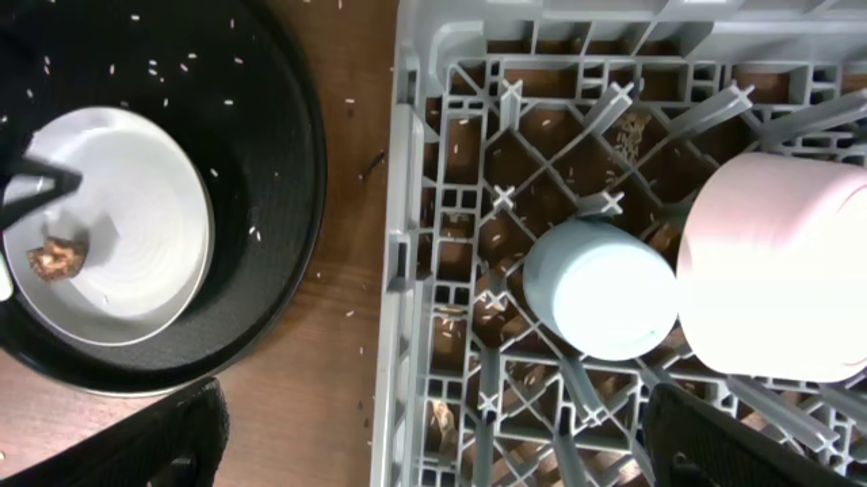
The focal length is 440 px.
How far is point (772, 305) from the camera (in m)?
0.19
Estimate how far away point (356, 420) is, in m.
0.34
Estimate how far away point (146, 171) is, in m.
0.35
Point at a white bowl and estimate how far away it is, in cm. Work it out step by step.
Pixel: (149, 230)
Endpoints: (82, 340), (142, 116)
Size in the image = √((142 − 82)² + (340 − 116)²) = 232 px
Actual size ≈ 19.4 cm
Distance = focal length × actual size ÷ size in the image = 440 × 19.4 ÷ 232 = 36.8 cm
